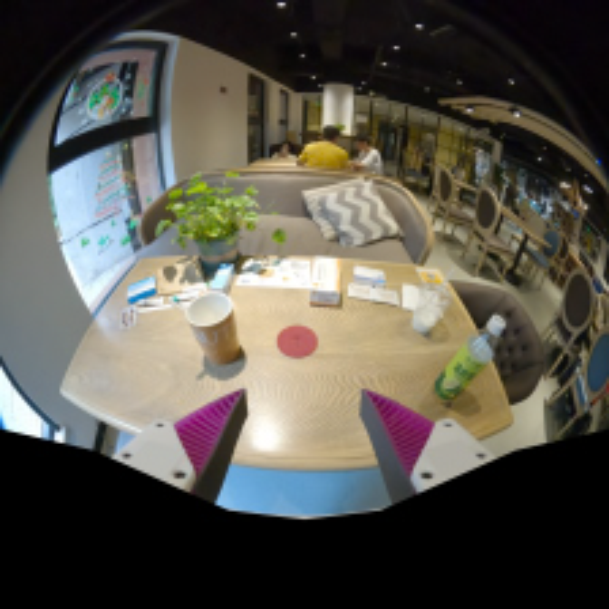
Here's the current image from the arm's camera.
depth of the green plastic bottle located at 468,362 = 319 millimetres
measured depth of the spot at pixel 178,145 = 1416 millimetres
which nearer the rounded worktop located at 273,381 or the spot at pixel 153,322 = the rounded worktop located at 273,381
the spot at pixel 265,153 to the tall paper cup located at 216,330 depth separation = 3573 millimetres
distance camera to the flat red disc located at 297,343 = 512 millimetres
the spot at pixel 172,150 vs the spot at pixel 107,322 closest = the spot at pixel 107,322
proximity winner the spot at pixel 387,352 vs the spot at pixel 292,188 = the spot at pixel 387,352
